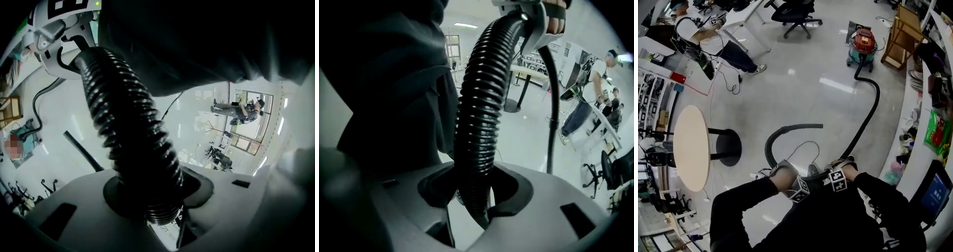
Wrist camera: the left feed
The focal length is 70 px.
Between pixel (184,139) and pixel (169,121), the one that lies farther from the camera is pixel (184,139).
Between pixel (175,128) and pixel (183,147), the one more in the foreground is pixel (175,128).
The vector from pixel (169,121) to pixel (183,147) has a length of 0.84 m.
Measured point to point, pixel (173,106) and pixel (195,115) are 0.76 m apart.
